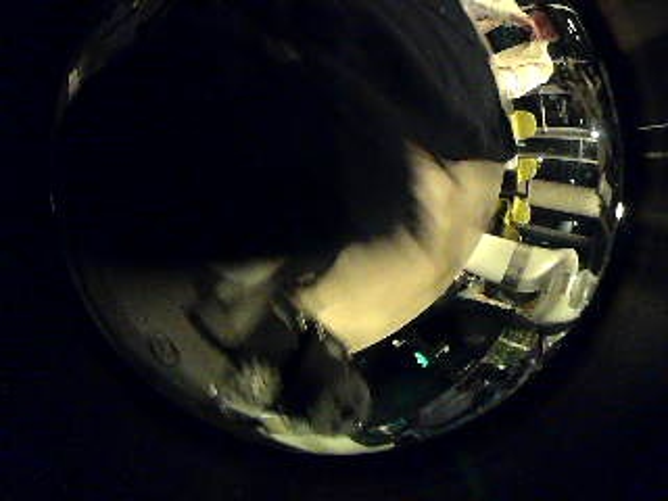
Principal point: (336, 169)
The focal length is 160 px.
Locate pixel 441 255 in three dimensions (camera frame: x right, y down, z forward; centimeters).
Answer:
(10.5, 8.7, 12.6)

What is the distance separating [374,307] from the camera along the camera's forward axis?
9.2 cm

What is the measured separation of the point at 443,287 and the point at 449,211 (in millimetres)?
107

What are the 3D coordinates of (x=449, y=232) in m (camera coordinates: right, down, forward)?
(0.114, 0.064, 0.130)

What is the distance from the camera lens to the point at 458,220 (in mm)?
136

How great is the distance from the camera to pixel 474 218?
0.509 ft

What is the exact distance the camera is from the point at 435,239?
12.0cm

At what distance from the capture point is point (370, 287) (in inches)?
3.57

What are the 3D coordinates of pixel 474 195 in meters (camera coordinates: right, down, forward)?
(0.167, 0.032, 0.150)

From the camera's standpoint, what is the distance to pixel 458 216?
0.135 metres

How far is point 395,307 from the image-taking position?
10.1cm

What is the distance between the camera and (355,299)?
0.285ft

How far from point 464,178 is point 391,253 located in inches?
4.58

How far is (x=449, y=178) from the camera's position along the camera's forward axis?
12.7 centimetres
